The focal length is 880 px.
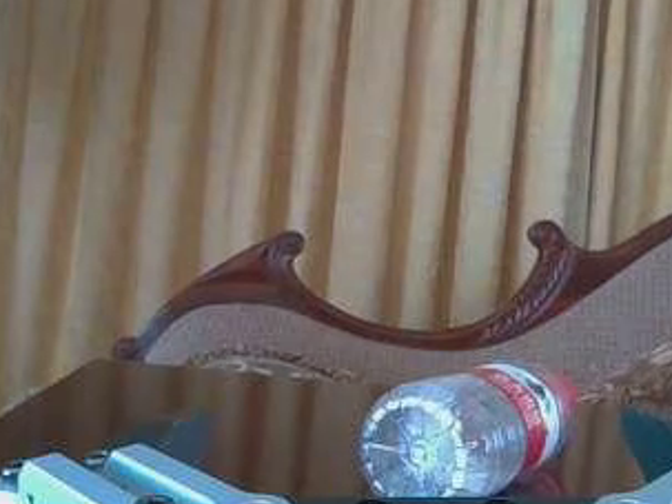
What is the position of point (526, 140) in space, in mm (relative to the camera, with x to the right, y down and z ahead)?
(526, -306, 2377)

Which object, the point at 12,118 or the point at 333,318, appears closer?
the point at 333,318

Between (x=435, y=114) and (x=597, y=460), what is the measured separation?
196.3cm

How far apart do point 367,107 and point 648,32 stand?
2.744 feet

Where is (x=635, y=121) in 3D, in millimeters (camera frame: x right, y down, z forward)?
(853, -372, 2437)

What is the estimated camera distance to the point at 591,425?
574 mm

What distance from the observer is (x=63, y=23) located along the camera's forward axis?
93.26 inches

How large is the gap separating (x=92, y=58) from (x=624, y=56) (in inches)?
58.20

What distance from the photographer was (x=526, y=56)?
7.786 feet

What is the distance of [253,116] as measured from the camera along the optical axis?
2.387 meters

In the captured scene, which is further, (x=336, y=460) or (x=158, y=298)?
(x=158, y=298)

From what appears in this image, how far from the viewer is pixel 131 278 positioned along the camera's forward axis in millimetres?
2422

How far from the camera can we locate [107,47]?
2376 millimetres

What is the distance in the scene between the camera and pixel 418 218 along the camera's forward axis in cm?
240.9

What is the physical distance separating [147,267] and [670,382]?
1.409m

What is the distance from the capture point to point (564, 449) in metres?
0.520

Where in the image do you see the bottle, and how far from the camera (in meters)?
(469, 429), 0.391 meters

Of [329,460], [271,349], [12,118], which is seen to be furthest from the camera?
[12,118]
